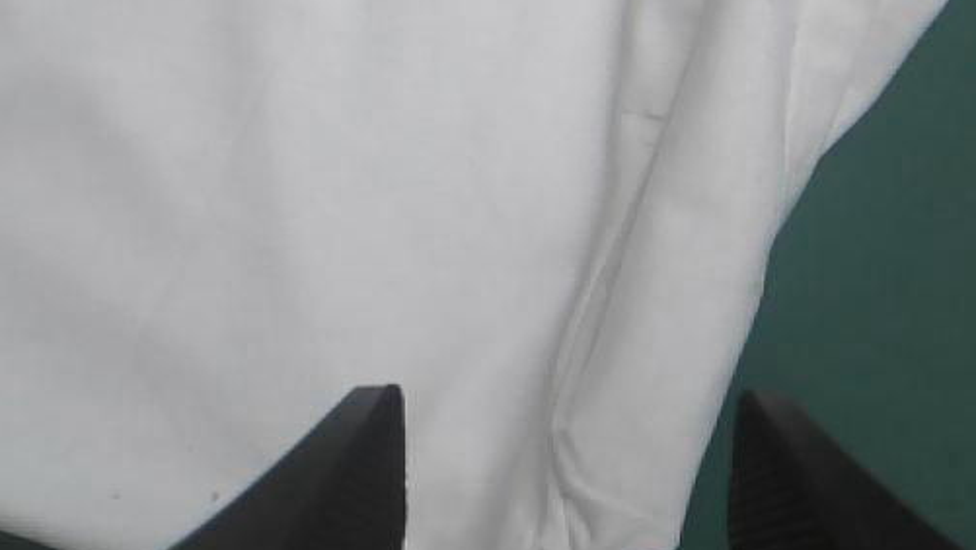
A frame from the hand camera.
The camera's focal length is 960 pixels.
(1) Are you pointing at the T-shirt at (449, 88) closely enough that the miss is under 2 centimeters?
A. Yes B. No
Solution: B
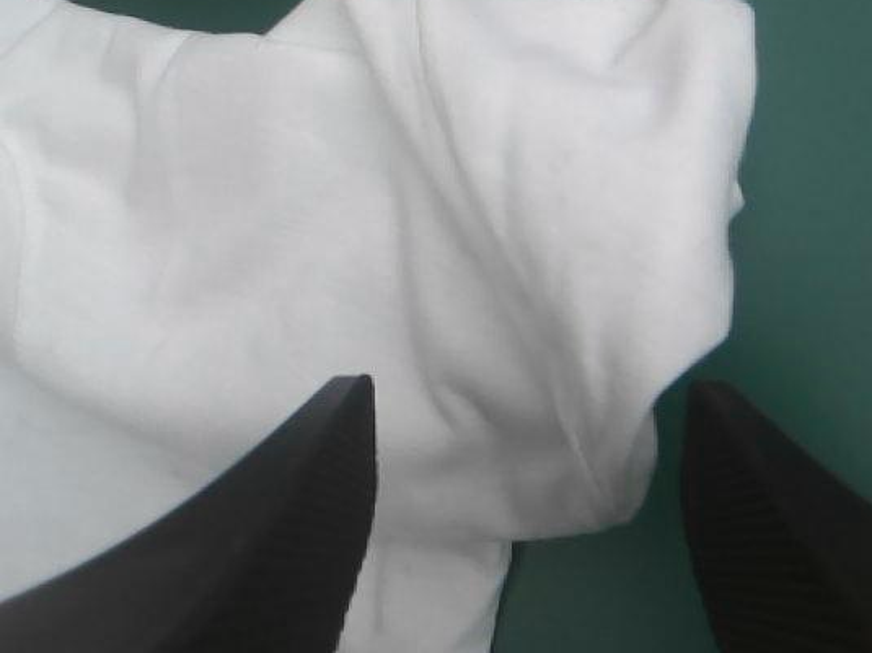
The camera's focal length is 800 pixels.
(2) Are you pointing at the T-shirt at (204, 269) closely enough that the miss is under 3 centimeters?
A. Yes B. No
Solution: B
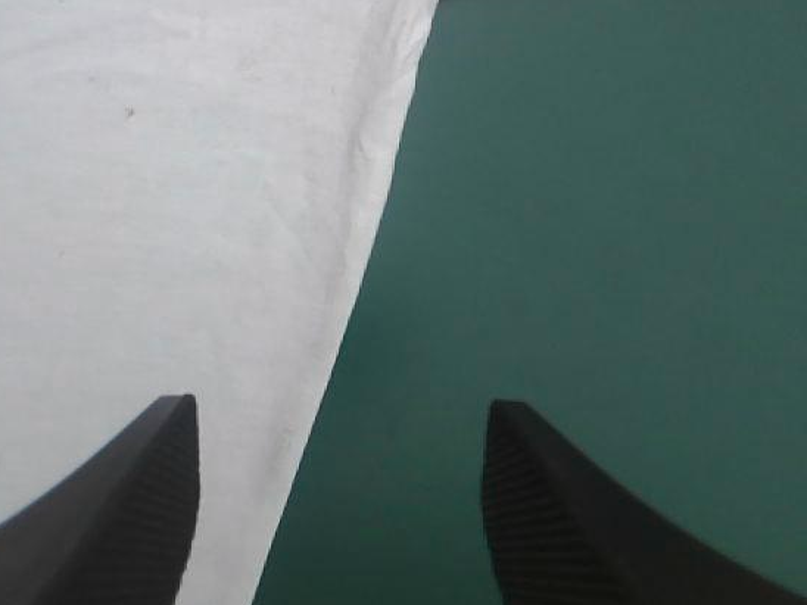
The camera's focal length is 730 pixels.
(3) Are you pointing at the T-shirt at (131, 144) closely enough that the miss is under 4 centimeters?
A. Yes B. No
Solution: B
